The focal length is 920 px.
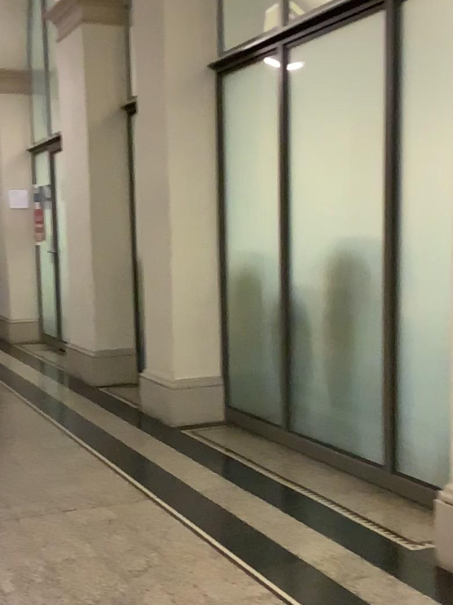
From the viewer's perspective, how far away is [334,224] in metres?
4.45

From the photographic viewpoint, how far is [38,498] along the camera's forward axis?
405 cm

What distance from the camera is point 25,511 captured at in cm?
387

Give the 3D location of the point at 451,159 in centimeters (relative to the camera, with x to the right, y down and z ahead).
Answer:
(78, -49, 323)

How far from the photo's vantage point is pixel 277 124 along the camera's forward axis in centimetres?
493

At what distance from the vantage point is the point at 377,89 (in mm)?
4039

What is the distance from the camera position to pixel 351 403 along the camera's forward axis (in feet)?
14.5

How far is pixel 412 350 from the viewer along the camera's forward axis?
3948mm

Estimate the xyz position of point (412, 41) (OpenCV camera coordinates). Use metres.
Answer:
(0.76, -1.06, 3.83)

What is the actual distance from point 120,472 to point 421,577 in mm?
1788

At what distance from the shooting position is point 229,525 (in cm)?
367

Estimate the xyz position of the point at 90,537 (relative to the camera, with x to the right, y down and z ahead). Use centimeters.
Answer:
(-53, 91, 354)

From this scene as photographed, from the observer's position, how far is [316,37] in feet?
14.9
